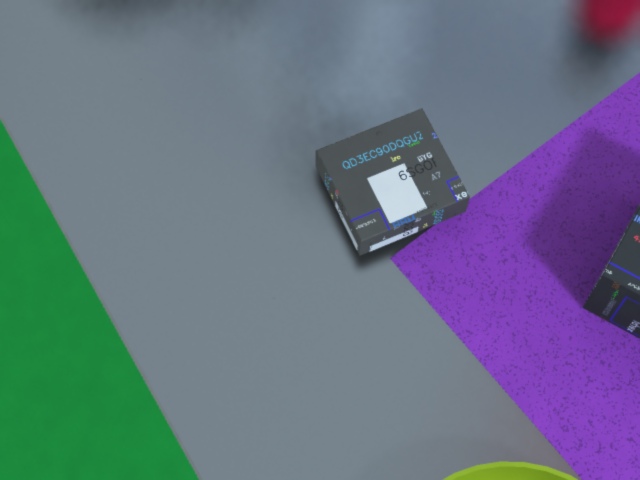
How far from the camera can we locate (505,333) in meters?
0.83

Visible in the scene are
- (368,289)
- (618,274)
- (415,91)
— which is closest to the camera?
(618,274)

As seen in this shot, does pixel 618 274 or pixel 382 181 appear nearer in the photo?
pixel 618 274

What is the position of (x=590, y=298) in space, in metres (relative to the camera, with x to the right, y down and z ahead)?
(0.180, 0.039, 0.814)

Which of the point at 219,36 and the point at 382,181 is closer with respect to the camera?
the point at 382,181

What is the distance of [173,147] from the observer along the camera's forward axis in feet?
2.89

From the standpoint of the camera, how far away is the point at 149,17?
3.027 feet

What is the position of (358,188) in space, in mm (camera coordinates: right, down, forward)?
(26, -35, 838)

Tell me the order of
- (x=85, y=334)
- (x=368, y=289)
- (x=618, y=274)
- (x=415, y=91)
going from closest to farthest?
(x=618, y=274)
(x=368, y=289)
(x=415, y=91)
(x=85, y=334)

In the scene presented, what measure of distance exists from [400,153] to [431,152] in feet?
0.07

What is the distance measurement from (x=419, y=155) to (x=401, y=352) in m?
0.14

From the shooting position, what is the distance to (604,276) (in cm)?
77.5

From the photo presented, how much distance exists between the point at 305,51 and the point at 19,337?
2.638ft

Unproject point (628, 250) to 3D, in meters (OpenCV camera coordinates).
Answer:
(0.197, 0.007, 0.781)

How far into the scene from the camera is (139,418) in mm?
1531

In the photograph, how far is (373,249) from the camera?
2.783 feet

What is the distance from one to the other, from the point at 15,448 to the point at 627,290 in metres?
0.96

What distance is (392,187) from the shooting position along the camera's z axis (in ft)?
2.75

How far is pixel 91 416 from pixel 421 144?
2.691 feet

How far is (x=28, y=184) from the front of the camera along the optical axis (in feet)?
5.42

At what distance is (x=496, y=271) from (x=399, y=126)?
0.12 m

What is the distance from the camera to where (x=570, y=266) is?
0.85 metres
